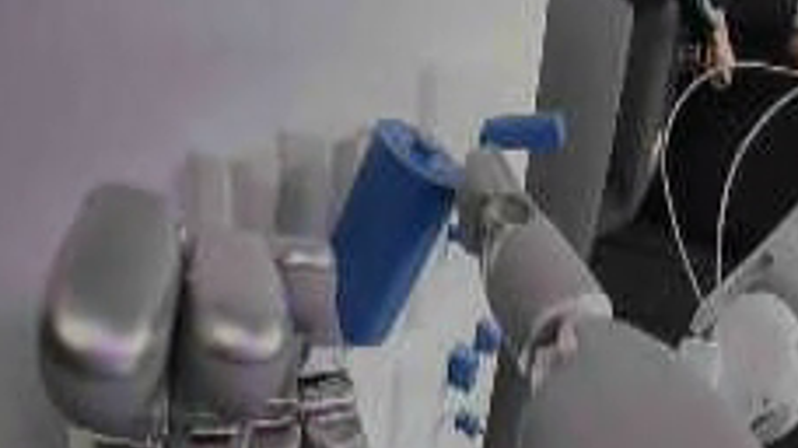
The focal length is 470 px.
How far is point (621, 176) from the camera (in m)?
1.40
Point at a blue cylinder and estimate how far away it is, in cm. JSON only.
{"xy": [400, 197], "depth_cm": 14.7}
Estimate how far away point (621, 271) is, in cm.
228.5
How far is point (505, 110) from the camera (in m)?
0.28
